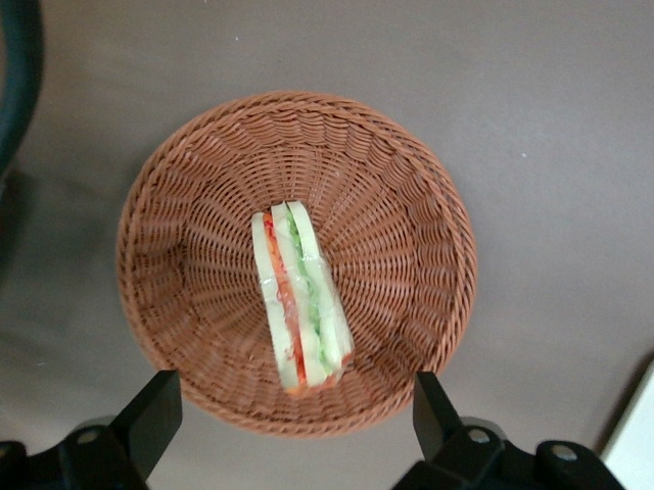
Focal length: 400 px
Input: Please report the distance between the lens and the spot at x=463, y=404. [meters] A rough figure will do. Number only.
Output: 0.40
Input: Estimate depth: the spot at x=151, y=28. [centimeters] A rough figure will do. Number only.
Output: 33
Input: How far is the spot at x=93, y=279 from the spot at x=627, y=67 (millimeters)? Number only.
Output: 514
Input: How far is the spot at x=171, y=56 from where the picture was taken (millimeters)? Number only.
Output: 338
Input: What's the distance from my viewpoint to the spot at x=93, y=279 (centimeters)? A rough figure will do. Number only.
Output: 39
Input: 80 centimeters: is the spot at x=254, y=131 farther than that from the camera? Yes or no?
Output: No.
